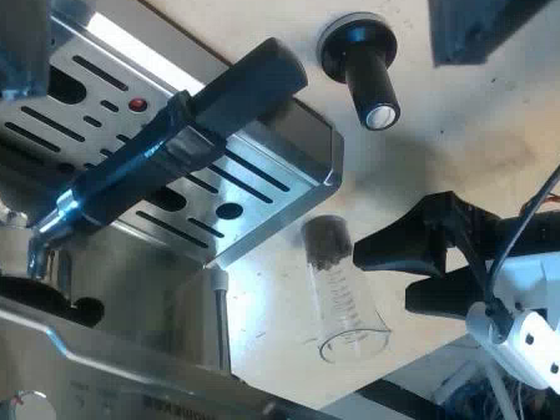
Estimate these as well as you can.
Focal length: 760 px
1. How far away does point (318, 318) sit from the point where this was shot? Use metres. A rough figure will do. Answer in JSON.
{"result_m": 0.59}
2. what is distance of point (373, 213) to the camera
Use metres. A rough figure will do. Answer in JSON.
{"result_m": 0.64}
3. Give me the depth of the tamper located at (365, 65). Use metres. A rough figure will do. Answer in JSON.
{"result_m": 0.47}
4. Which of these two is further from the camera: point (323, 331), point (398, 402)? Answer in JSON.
{"result": "point (398, 402)"}
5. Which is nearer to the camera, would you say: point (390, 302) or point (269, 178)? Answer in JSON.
{"result": "point (269, 178)"}
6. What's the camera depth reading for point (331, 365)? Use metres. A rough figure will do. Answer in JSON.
{"result_m": 0.84}
